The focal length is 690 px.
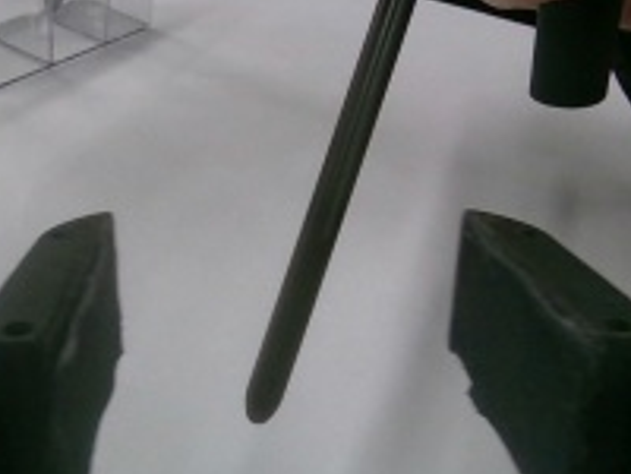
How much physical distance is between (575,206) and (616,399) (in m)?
0.28

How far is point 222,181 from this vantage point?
11.20 inches

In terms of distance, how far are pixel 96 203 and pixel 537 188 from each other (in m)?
0.21

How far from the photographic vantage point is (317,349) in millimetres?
224

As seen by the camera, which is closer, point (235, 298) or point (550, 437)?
point (550, 437)

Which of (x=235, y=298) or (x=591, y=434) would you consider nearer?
(x=591, y=434)

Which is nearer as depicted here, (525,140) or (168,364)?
(168,364)

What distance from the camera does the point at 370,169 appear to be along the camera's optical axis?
320mm

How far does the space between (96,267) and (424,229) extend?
0.718ft

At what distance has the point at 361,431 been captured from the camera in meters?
0.20

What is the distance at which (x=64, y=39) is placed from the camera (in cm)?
32.7

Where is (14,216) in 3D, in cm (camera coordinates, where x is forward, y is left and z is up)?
(23.8, 11.0, 0.7)

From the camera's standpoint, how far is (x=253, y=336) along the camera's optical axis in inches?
8.72

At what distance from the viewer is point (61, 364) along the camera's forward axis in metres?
0.07

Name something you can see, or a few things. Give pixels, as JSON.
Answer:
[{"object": "thin black rod", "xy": [342, 159]}]

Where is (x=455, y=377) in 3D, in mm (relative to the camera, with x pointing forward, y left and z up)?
(229, -44, -45)

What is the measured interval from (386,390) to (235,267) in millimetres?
68

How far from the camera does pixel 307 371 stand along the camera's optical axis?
0.22 m
